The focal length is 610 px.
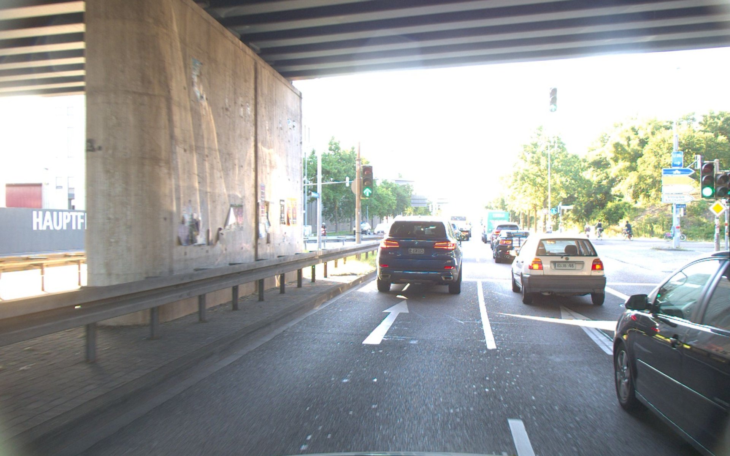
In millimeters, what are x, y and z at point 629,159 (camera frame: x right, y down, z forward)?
(32703, -7886, 77735)

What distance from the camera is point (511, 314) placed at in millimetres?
11108

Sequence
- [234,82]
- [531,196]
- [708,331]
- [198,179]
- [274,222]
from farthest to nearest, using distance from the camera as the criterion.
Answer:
[531,196]
[274,222]
[234,82]
[198,179]
[708,331]

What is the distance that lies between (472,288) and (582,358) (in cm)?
793

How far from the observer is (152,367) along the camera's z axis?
595 centimetres

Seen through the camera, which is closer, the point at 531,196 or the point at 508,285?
the point at 508,285

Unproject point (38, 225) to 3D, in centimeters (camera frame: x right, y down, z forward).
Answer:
(-1928, 4, 3561)

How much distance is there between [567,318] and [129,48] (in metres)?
8.06

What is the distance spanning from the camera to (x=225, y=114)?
10911mm

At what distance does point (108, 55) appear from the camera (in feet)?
27.3

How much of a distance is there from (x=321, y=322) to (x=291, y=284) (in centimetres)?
497

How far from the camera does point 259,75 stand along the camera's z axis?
41.8 ft

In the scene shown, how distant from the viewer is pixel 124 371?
5739 millimetres

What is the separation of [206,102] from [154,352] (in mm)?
4654

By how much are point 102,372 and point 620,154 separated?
80.2 m

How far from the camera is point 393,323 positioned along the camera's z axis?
32.0ft

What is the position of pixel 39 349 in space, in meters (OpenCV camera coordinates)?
(-3.67, 1.33, 6.81)

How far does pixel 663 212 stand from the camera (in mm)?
62052

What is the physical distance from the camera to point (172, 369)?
592cm

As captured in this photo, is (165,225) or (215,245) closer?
(165,225)

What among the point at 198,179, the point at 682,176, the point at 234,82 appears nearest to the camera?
the point at 198,179

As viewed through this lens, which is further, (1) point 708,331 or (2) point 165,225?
(2) point 165,225

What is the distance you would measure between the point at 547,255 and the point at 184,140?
7108 millimetres
